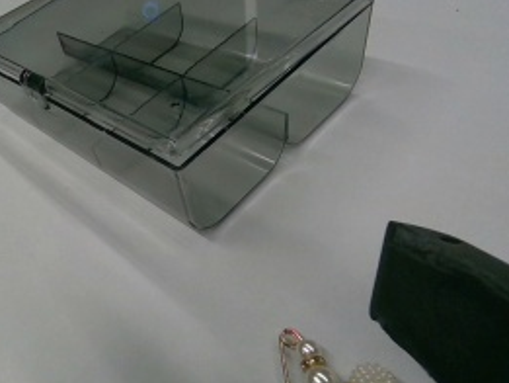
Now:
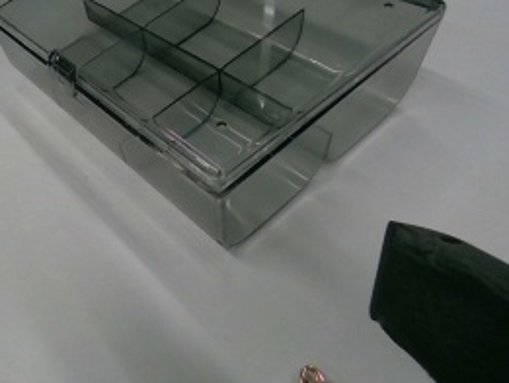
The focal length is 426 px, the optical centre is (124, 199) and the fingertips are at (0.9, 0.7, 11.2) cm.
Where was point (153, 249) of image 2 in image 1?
[131, 242]
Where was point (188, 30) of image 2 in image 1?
[156, 52]
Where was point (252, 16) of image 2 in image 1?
[214, 34]
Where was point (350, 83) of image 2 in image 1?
[289, 62]
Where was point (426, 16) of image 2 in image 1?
[356, 1]
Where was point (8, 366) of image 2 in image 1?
out of view
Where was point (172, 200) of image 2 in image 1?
[146, 195]
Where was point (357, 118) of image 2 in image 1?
[313, 102]
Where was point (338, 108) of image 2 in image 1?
[285, 88]
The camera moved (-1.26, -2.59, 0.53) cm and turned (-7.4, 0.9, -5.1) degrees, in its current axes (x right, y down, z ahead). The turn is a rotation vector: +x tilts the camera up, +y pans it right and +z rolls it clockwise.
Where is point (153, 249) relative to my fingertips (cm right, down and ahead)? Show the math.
In image 1: (131, 242)
Lens distortion: small
Without the rotation = (131, 242) rotated by (7.4, -0.9, 5.1) degrees = (123, 187)
Shift in y = 187 − 249 = -62 px
Pixels from centre = 187 − 199 = -12 px
Depth = (focal length × move down − pixels from centre × move ahead) ÷ shift = (426 × (-2.59) − (-12) × 0.53) ÷ (-62) = (-1103.34 − (-6.36)) ÷ (-62) = -1096.98 ÷ (-62) = 17.7 cm
Right of the camera = (x − centre x) × depth ÷ focal length = (153 − 124) × 17.7 ÷ 426 = 1.2 cm
Down from the camera = (y − centre y) × depth ÷ focal length = (249 − 199) × 17.7 ÷ 426 = 2.1 cm
From the fingertips = (right, down, depth) − fingertips = (1.2, 2.1, 17.7) − (0.9, 0.7, 11.2) = (0.3, 1.4, 6.5) cm
Is that point where the fingertips would close? no
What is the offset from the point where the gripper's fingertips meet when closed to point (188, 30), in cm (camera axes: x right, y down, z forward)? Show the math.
In image 1: (156, 52)
Lens distortion: small
Without the rotation = (156, 52) rotated by (7.4, -0.9, 5.1) degrees = (167, -9)
Shift in y = -9 − 30 = -39 px
Pixels from centre = -9 − 199 = -208 px
Depth = (focal length × move down − pixels from centre × move ahead) ÷ shift = (426 × (-2.59) − (-208) × 0.53) ÷ (-39) = (-1103.34 − (-110.24)) ÷ (-39) = -993.1 ÷ (-39) = 25.5 cm
Right of the camera = (x − centre x) × depth ÷ focal length = (188 − 124) × 25.5 ÷ 426 = 3.8 cm
Down from the camera = (y − centre y) × depth ÷ focal length = (30 − 199) × 25.5 ÷ 426 = -10.1 cm
From the fingertips = (right, down, depth) − fingertips = (3.8, -10.1, 25.5) − (0.9, 0.7, 11.2) = (2.9, -10.8, 14.3) cm
Is that point where the fingertips would close? no
